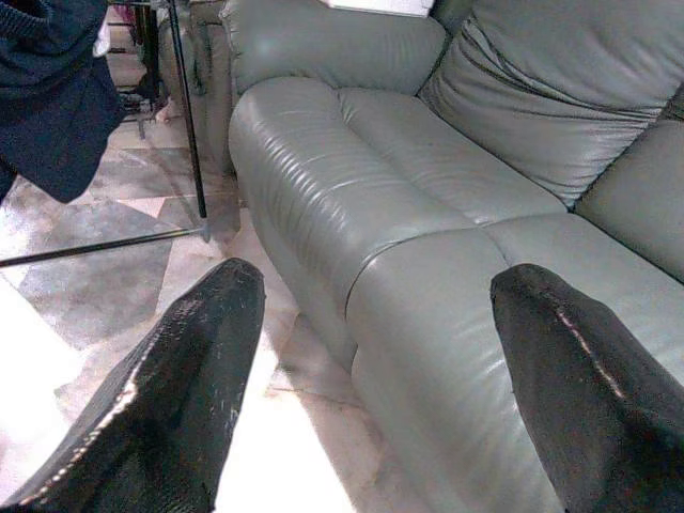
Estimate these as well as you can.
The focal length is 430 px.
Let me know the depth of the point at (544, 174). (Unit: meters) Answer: 0.910 m
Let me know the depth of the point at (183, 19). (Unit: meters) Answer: 1.155 m
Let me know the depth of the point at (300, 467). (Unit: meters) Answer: 0.781 m
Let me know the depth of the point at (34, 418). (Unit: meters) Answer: 0.762 m
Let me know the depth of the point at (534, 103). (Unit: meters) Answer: 0.916 m
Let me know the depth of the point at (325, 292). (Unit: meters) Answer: 0.764 m
